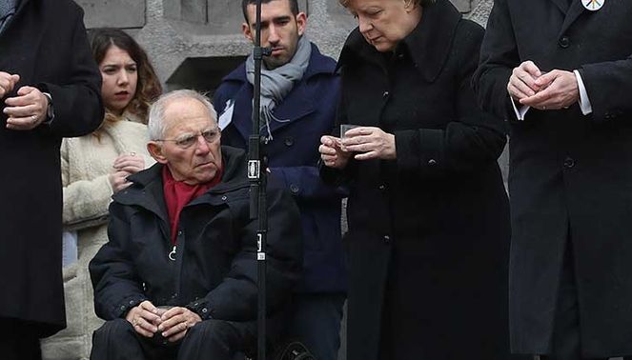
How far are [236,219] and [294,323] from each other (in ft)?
2.05

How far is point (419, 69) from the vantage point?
13.5 meters

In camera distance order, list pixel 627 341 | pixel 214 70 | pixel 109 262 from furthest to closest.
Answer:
pixel 214 70
pixel 109 262
pixel 627 341

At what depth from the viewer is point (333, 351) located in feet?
46.3

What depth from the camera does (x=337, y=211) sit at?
14211mm

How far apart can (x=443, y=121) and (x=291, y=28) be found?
1.29m

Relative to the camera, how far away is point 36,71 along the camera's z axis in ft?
43.6

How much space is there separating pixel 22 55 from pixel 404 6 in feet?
4.29

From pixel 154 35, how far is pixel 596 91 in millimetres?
4936

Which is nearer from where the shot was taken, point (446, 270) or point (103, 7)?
point (446, 270)

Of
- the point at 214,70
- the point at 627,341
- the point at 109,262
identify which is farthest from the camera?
the point at 214,70

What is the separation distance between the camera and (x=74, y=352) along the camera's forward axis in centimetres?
1430

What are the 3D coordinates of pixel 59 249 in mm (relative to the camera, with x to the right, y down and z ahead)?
(-845, 228, 13227)

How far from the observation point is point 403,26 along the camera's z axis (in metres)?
13.5

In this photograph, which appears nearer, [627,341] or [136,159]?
[627,341]

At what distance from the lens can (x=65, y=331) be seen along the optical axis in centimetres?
1434

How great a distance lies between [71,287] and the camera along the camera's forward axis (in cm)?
1441

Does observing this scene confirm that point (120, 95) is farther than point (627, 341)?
Yes

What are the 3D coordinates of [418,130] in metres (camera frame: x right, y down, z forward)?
(0.34, -0.17, 13.25)

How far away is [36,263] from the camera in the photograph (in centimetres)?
1302

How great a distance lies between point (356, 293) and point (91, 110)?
43.5 inches

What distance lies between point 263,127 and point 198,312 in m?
1.37

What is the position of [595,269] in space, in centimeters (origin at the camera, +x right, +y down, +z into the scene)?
(81, 26, 1164)
